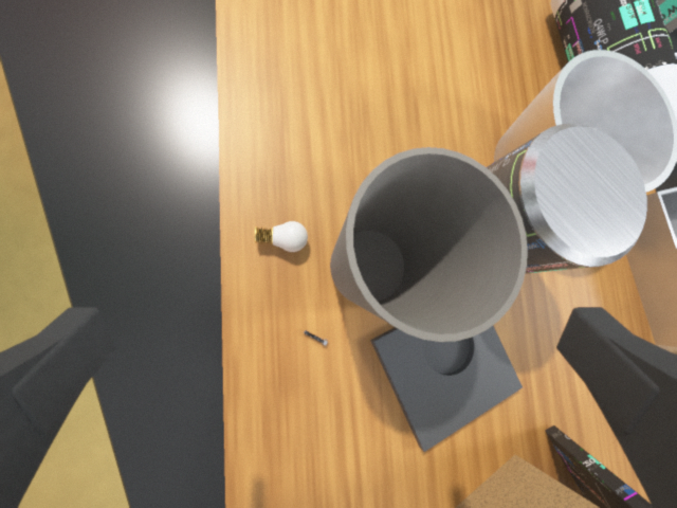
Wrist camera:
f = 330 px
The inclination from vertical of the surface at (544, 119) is 8°.
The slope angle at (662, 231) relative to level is 90°.
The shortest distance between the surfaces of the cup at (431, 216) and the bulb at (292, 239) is 2 cm.
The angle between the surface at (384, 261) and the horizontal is 0°.
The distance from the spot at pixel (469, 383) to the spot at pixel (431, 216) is 13 cm.
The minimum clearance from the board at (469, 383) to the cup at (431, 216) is 2 cm.
